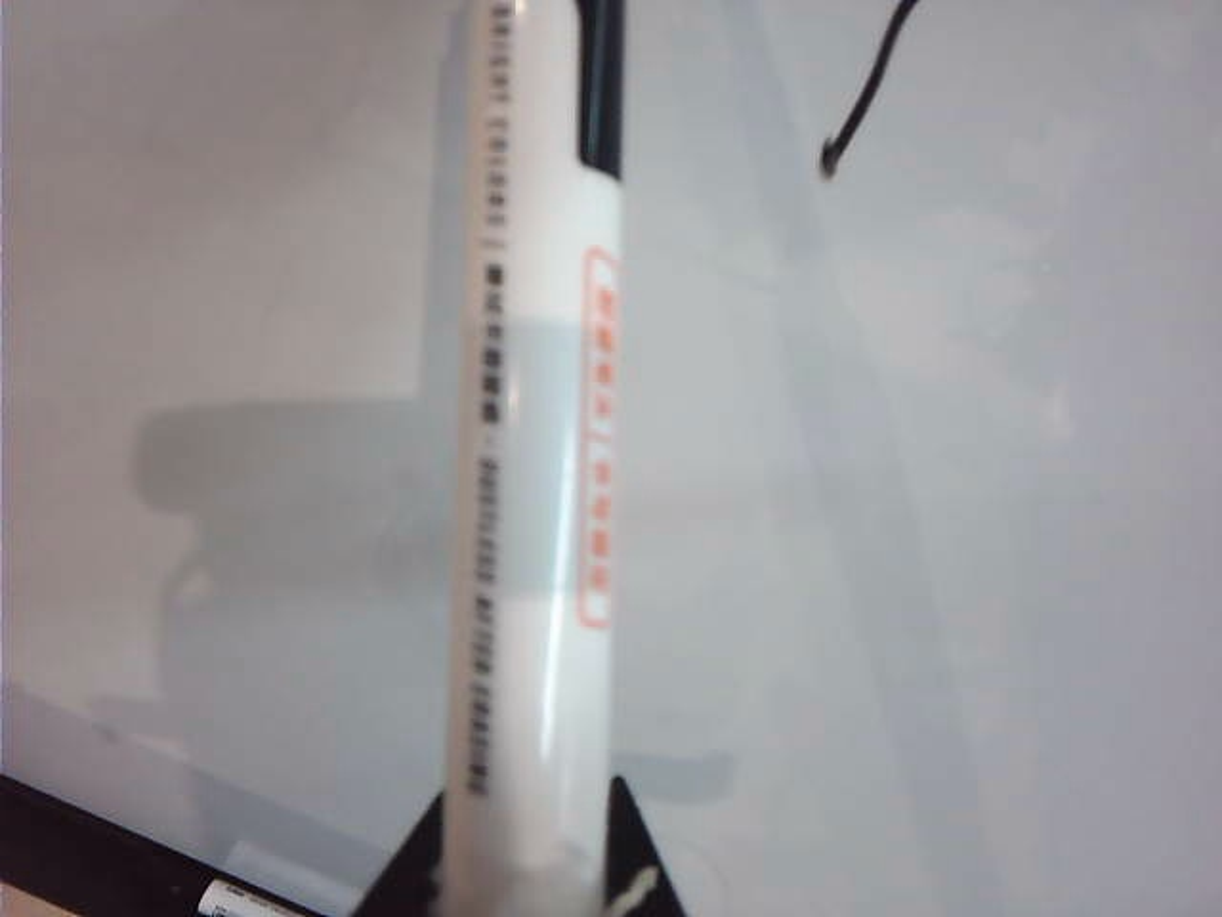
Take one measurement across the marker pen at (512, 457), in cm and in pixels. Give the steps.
Actual span: about 1.5 cm
Edges: (460, 455), (611, 461)
Span in pixels = sqrt((611 - 460)^2 + (461 - 455)^2) = 151 px
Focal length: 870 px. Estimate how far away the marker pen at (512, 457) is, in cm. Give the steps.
Depth = focal length * actual span / span in pixels = 870 * 1.5 / 151 = 8.6 cm
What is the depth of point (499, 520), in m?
0.08
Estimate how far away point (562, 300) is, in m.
0.08
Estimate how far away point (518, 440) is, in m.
0.08
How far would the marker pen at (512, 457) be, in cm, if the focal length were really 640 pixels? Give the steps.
Depth = focal length * actual span / span in pixels = 640 * 1.5 / 151 = 6.4 cm
